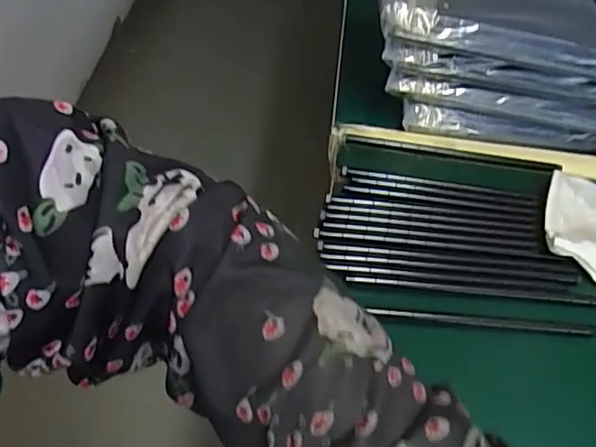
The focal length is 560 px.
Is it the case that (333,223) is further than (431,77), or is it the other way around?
(431,77)

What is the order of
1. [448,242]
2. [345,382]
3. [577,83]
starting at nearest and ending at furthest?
[345,382], [448,242], [577,83]

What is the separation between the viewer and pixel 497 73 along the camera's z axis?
432mm

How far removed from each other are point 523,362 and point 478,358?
0.094 feet

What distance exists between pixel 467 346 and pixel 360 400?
16.5 cm

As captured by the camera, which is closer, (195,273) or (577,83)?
(195,273)

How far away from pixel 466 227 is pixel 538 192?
0.069 metres

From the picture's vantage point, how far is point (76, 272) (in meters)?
0.186

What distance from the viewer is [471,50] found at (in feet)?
1.381

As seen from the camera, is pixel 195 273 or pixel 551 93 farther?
pixel 551 93

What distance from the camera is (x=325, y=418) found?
177mm

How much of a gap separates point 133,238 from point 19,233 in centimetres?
3.5

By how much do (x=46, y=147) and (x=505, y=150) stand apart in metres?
0.370

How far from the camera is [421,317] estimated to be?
326mm

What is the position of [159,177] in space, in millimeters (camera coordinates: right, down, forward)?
(-50, -16, 208)

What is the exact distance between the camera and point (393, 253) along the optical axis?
36.0 cm

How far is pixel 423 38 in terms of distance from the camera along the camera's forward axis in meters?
0.413

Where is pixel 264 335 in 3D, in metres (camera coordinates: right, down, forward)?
(-0.011, 0.038, 0.188)

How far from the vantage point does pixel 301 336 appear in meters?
0.188

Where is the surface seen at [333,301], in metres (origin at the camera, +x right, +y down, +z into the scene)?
(0.013, 0.029, 0.200)

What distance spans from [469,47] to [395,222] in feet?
0.488

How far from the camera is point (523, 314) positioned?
0.338m

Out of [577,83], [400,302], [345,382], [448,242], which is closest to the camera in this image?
[345,382]
